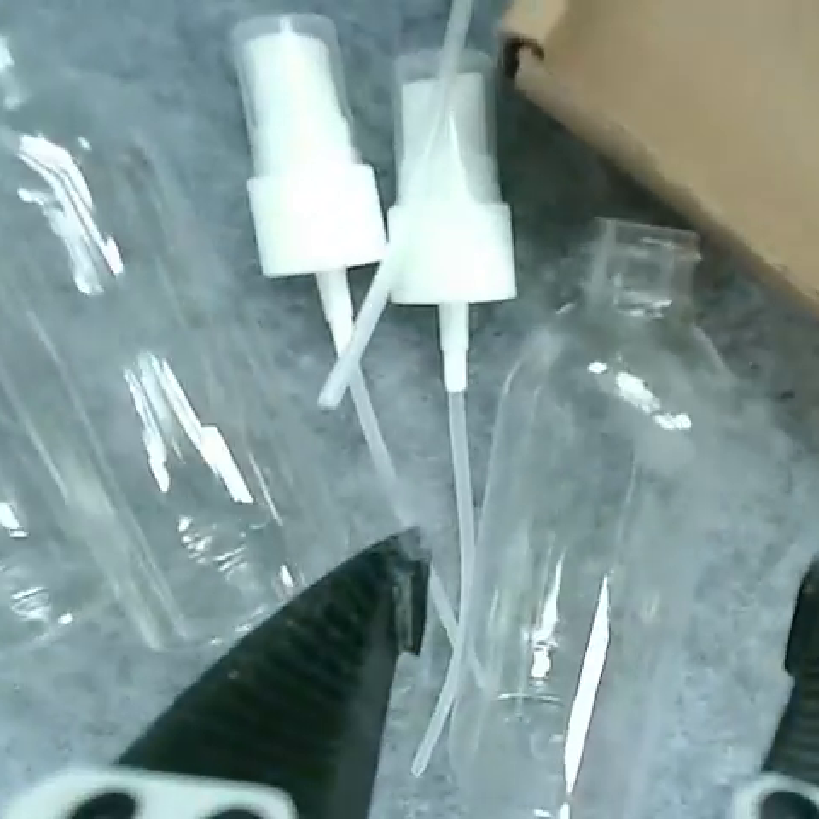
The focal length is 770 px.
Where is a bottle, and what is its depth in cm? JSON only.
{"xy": [623, 447], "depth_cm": 16.2}
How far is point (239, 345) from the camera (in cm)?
15.7
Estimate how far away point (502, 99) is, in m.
0.144
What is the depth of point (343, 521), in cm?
16.8
